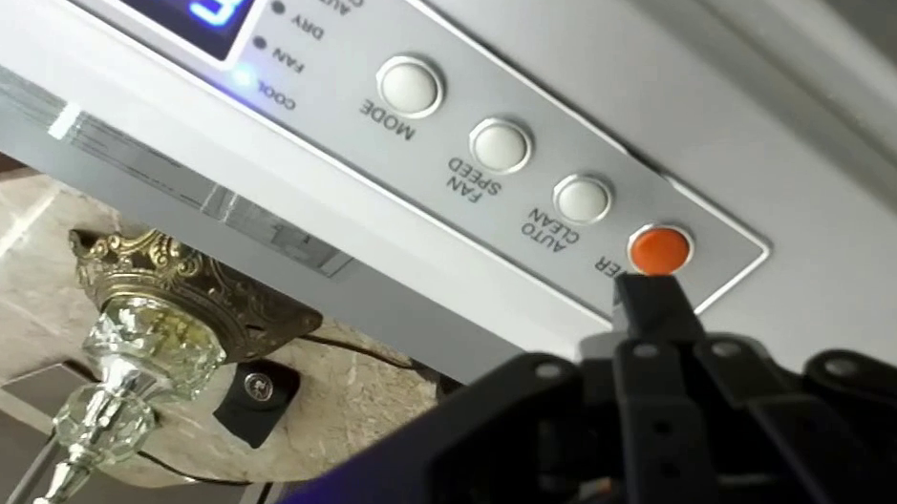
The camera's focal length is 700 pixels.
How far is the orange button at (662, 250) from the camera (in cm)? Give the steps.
Physical span ≈ 1.8 cm
Edge pixels: (627, 250), (694, 250)
Span in pixels = 694 − 627 = 67 px
Distance = focal length × physical span / span in pixels = 700 × 1.8 / 67 = 18.8 cm
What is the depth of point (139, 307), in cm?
60.8
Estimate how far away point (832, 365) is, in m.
0.121
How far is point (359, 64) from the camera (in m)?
0.167
